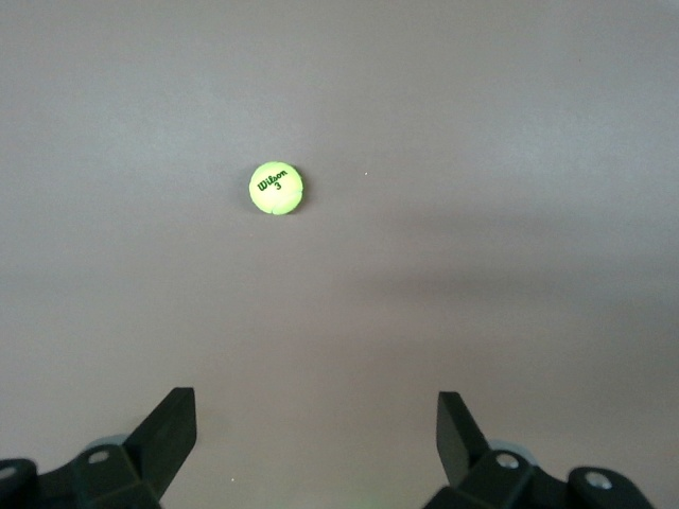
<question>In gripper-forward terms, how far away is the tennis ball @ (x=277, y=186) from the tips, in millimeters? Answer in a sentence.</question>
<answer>In the pointing direction, the distance still to close between the jaws and the tennis ball @ (x=277, y=186) is 364mm.</answer>
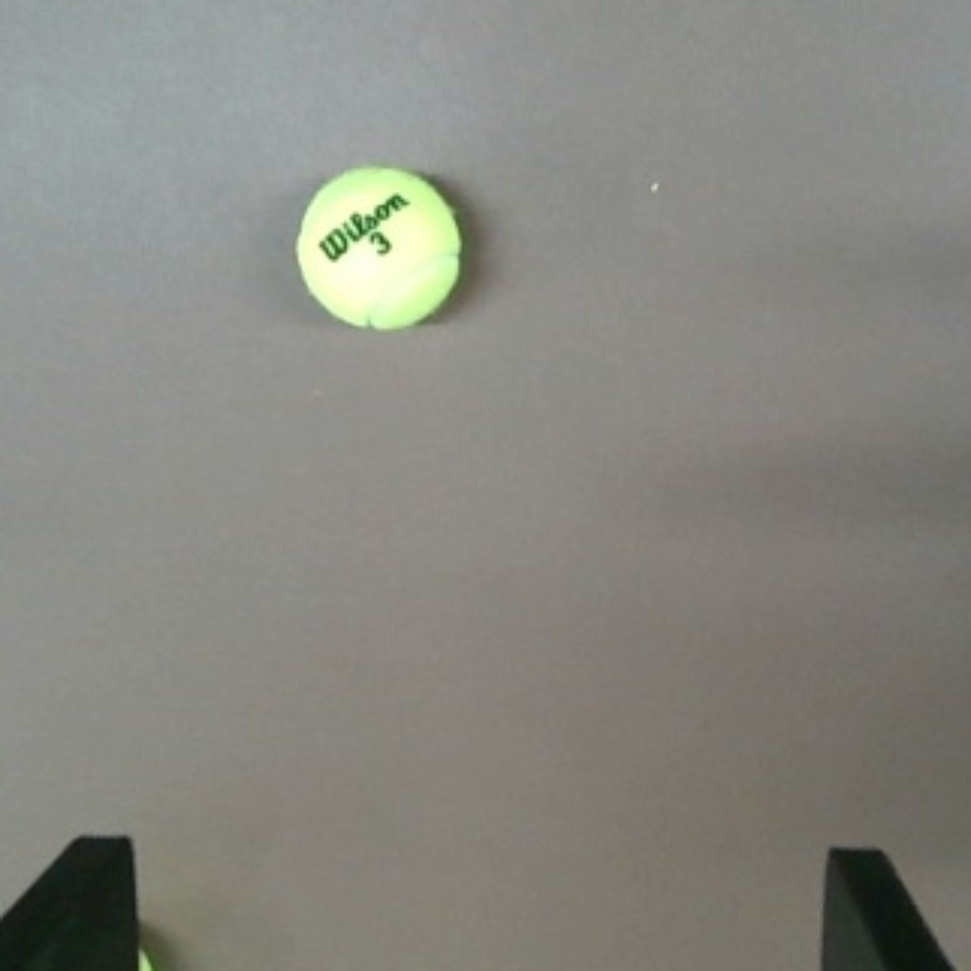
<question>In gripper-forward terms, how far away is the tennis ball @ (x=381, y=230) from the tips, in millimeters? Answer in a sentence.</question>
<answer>In the pointing direction, the distance still to close between the jaws and the tennis ball @ (x=381, y=230) is 327mm.</answer>
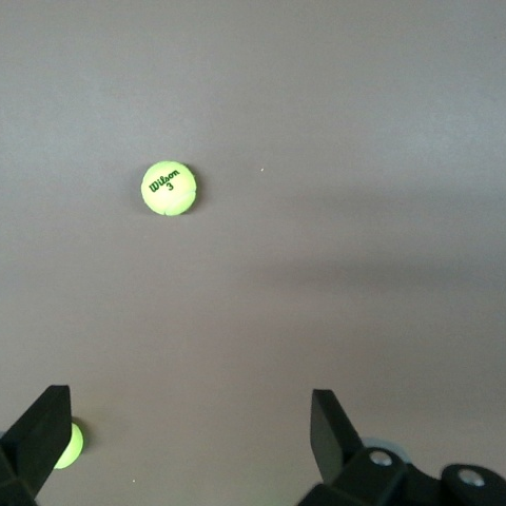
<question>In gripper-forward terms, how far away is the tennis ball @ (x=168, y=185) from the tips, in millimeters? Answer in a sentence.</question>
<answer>In the pointing direction, the distance still to close between the jaws and the tennis ball @ (x=168, y=185) is 343mm.</answer>
